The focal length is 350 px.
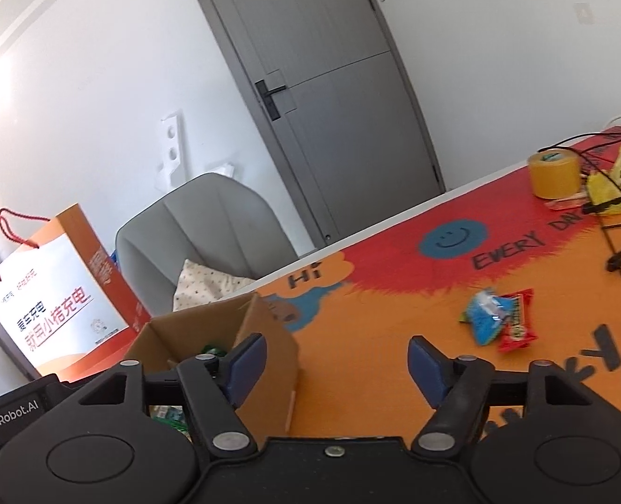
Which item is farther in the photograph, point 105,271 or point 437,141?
point 437,141

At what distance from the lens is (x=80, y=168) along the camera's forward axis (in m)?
1.735

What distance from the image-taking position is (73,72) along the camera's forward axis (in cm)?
150.2

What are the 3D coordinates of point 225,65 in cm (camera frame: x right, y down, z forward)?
(-46.4, -98.8, 163.4)

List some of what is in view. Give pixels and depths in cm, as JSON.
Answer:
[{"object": "worktop", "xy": [395, 332], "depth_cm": 33.8}]

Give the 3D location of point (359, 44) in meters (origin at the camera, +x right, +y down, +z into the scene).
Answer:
(0.245, -1.130, 1.643)

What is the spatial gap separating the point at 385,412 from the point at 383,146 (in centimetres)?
182.4

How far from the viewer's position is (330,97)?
1.758 meters

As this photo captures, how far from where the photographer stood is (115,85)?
5.205 ft

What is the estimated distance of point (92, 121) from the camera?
164.3 centimetres

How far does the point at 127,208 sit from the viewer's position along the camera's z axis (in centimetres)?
186.9

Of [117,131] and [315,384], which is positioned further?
[117,131]

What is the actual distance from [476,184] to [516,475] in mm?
574

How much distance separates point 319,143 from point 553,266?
5.518 feet

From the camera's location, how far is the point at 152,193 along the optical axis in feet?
6.099

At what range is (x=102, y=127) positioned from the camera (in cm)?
166.9

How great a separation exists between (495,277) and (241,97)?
1.720 m

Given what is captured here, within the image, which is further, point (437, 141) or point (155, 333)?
point (437, 141)
